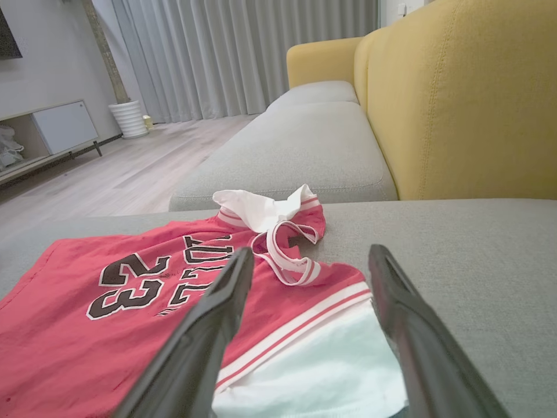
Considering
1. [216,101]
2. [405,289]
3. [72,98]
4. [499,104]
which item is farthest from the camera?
[216,101]

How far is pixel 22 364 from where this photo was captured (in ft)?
0.874

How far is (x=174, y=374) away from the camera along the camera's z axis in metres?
0.062

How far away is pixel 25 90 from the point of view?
2.583 metres

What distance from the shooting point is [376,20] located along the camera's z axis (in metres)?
3.169

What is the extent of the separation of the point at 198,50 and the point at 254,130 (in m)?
3.170

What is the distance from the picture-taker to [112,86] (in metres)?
3.484

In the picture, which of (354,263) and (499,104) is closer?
(354,263)

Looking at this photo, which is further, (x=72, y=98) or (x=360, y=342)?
(x=72, y=98)

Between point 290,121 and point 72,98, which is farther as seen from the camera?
point 72,98

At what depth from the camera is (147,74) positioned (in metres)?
3.930

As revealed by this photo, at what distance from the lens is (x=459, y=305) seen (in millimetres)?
238

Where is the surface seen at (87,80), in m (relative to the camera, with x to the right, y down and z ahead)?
(-1.961, -1.312, 3.184)

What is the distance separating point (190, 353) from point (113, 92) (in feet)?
13.549

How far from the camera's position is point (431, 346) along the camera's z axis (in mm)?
62

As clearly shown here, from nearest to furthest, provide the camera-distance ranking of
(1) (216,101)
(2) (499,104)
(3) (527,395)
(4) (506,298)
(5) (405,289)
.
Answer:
(5) (405,289)
(3) (527,395)
(4) (506,298)
(2) (499,104)
(1) (216,101)

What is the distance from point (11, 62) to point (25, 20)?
0.431 m

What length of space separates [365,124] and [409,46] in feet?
1.590

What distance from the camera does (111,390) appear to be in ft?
0.738

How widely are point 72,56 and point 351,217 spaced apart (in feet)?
12.112

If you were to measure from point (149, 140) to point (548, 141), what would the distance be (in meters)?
3.378

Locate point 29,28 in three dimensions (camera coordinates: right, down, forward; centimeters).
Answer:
(-211.8, -153.3, 262.6)

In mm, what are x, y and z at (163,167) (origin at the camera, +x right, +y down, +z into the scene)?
(-833, -299, 2206)
